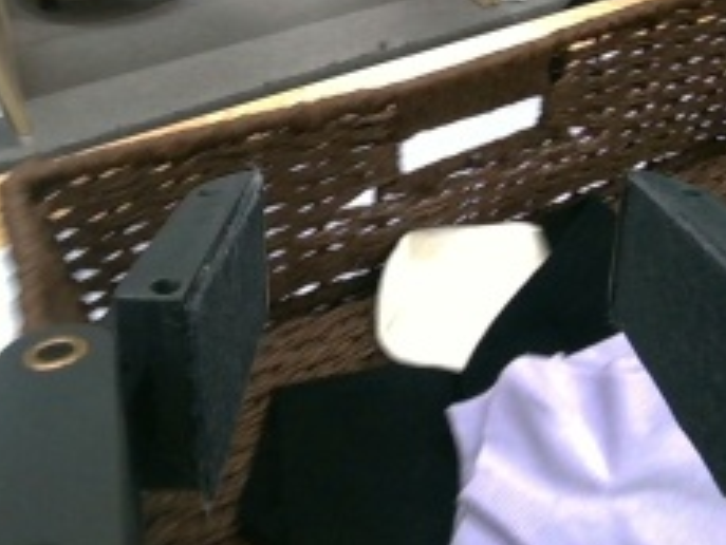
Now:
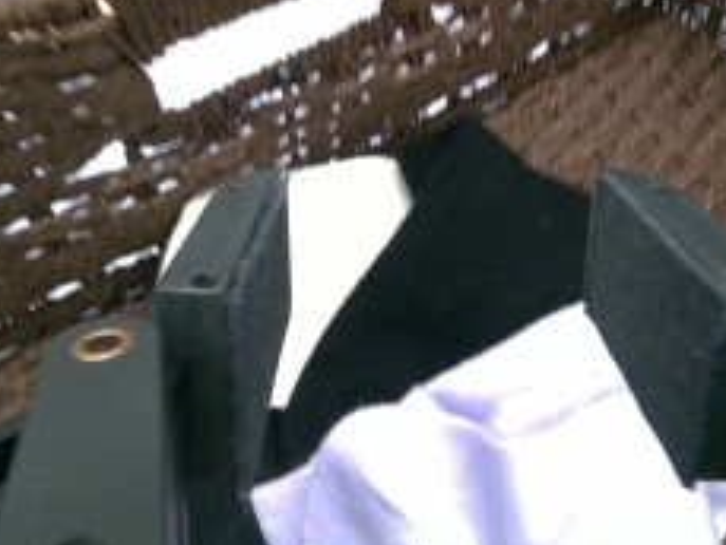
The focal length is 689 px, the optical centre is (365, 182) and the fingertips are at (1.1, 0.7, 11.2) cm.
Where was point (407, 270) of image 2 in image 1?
[549, 289]
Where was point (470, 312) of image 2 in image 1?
[590, 318]
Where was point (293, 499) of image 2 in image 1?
[477, 410]
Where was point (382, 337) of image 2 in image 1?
[531, 329]
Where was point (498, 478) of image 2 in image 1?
[612, 401]
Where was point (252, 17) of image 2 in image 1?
[464, 121]
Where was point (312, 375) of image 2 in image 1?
[483, 349]
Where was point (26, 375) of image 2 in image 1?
[282, 339]
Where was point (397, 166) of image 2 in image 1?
[540, 228]
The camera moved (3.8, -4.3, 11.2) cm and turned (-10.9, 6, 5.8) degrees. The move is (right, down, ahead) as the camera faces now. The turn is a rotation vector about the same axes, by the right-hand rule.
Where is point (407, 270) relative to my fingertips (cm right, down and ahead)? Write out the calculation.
Same point in image 1: (549, 289)
Lens distortion: small
With the camera's turn undone = (549, 289) rotated by (10.9, -6, -5.8) degrees = (475, 141)
Disparity in y = 141 - 270 = -129 px
Pixels from centre = 141 - 182 = -41 px
Depth = (focal length * move down - pixels from centre * move ahead) / disparity = (689 * (-4.3) - (-41) * 11.2) / (-129) = (-2962.7 - (-459.2)) / (-129) = -2503.5 / (-129) = 19.4 cm
Right of the camera = (x - centre x) * depth / focal length = (407 - 365) * 19.4 / 689 = 1.2 cm
Down from the camera = (y - centre y) * depth / focal length = (270 - 182) * 19.4 / 689 = 2.5 cm
Offset = (right, down, depth) - fingertips = (1.2, 2.5, 19.4) - (1.1, 0.7, 11.2) = (0.1, 1.8, 8.2) cm
Would closing now pinch that exact spot? no
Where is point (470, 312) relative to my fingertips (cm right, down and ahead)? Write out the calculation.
Same point in image 1: (590, 318)
Lens distortion: small
With the camera's turn undone = (590, 318) rotated by (10.9, -6, -5.8) degrees = (515, 165)
Disparity in y = 165 - 312 = -147 px
Pixels from centre = 165 - 182 = -17 px
Depth = (focal length * move down - pixels from centre * move ahead) / disparity = (689 * (-4.3) - (-17) * 11.2) / (-147) = (-2962.7 - (-190.4)) / (-147) = -2772.3 / (-147) = 18.9 cm
Right of the camera = (x - centre x) * depth / focal length = (470 - 365) * 18.9 / 689 = 2.9 cm
Down from the camera = (y - centre y) * depth / focal length = (312 - 182) * 18.9 / 689 = 3.6 cm
Offset = (right, down, depth) - fingertips = (2.9, 3.6, 18.9) - (1.1, 0.7, 11.2) = (1.8, 2.9, 7.7) cm
Would closing now pinch that exact spot? no
